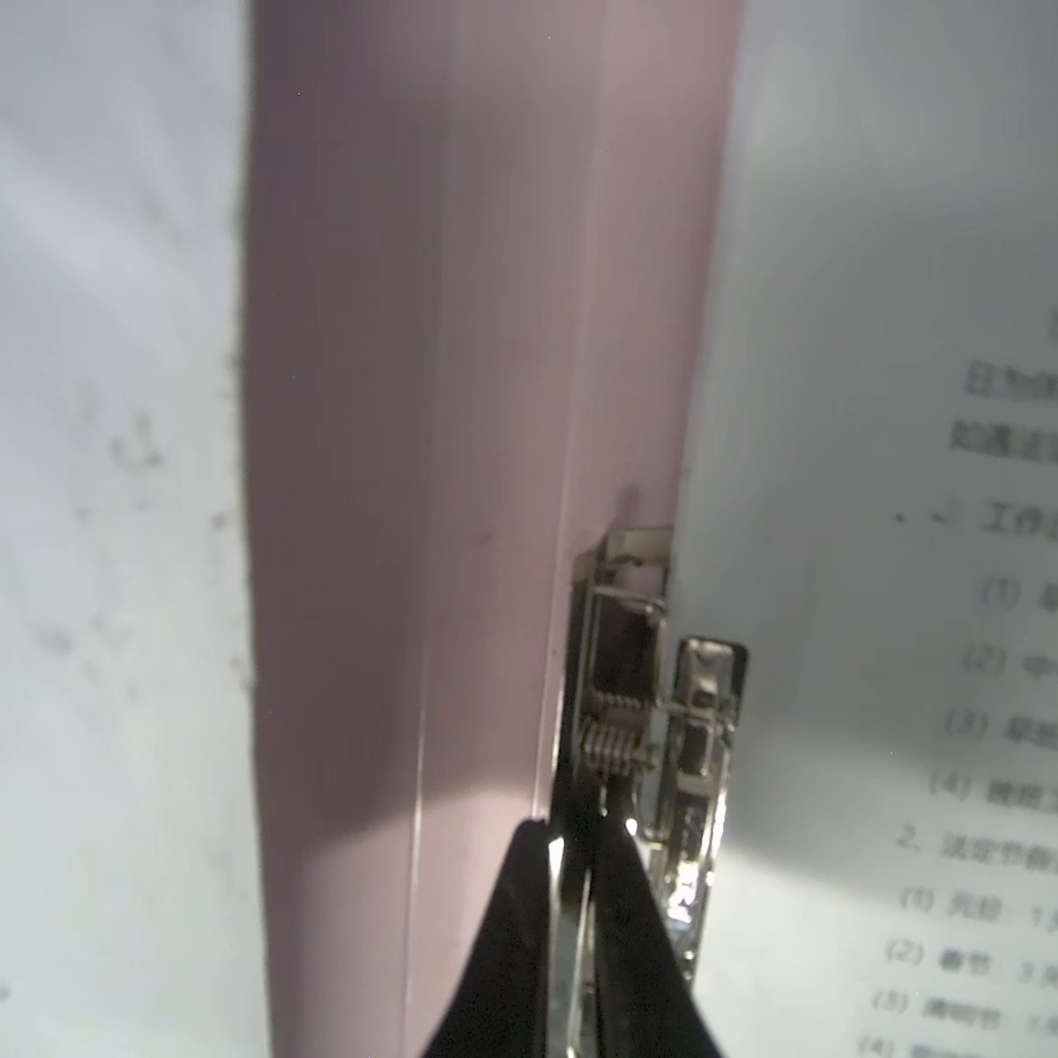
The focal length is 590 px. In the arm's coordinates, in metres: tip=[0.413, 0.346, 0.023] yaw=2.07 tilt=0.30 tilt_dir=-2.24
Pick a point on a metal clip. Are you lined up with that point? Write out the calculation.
Metal clip: pixel (630, 659)
Going straight down, the gripper lands at: (575, 820)
Offset right in the image ≈ 0.009 m
Offset up in the image ≈ 0.029 m
Image right, in the arm's axes = (cos(yaw), sin(yaw)) = (cos(2.07), sin(2.07)) = (-0.479, 0.878)
Image up, in the arm's axes = (-sin(yaw), cos(yaw)) = (-0.878, -0.479)
Move = offset right · image right + offset up · image up = 0.009 · (-0.479, 0.878) + 0.029 · (-0.878, -0.479) = (-0.030, -0.006) m
Target = tip + move = (0.413, 0.346) + (-0.030, -0.006) = (0.383, 0.340) m
Length of the move = √((-0.030)² + (-0.006)²) = 0.031 m
Lined up (within 0.02 m)? 0.031 ≥ 0.02, so no
